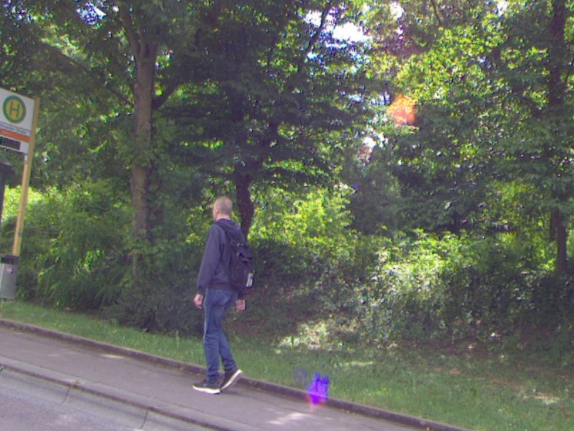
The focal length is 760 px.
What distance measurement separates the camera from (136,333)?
1139 cm

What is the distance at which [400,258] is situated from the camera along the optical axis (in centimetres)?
1754

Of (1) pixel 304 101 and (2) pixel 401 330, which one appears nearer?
(2) pixel 401 330

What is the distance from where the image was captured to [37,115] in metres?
13.3

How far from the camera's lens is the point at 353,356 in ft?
39.9

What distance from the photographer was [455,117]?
475 inches

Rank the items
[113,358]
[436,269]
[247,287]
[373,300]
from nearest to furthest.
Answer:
1. [247,287]
2. [113,358]
3. [373,300]
4. [436,269]

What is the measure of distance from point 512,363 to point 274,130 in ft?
26.3

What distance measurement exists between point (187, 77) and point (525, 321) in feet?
25.2

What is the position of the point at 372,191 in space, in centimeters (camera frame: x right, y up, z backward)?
(408, 105, -3595)

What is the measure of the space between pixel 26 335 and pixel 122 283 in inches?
191

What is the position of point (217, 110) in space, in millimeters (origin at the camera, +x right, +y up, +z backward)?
(-1338, 1962, -15242)

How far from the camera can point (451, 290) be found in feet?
48.1

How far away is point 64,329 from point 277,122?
625cm

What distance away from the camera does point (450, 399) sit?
8.37 m

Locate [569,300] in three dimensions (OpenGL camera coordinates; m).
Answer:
(5.13, -1.49, -13.46)

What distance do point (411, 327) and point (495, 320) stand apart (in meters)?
1.48

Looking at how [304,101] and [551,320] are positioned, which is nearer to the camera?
[551,320]

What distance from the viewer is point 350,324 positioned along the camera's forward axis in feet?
45.3

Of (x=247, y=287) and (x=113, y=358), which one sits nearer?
(x=247, y=287)

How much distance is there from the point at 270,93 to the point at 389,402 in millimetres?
7412

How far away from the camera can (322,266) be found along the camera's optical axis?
652 inches

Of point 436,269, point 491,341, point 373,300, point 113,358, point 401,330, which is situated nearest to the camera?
point 113,358
